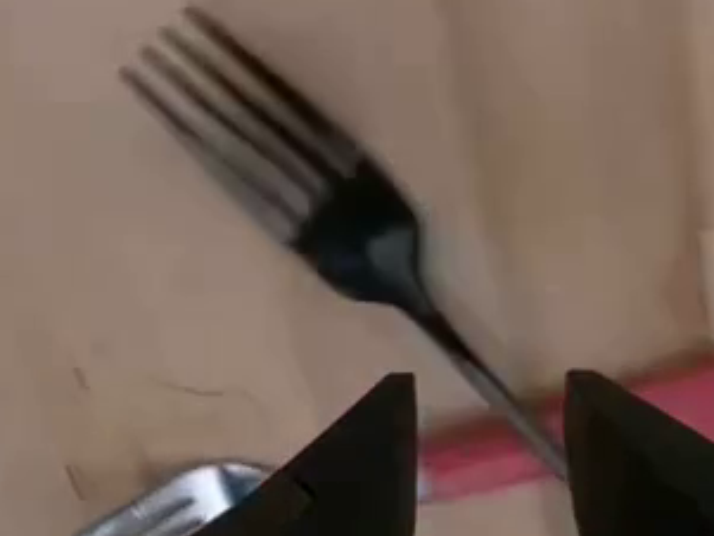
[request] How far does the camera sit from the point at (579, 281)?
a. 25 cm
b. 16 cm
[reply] b
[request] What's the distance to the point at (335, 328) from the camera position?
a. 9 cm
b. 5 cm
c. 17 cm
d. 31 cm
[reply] c
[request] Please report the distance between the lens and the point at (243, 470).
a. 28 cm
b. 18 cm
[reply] b
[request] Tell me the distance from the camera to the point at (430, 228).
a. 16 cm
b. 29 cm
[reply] a
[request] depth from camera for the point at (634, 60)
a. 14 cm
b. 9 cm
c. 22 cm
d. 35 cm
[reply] a
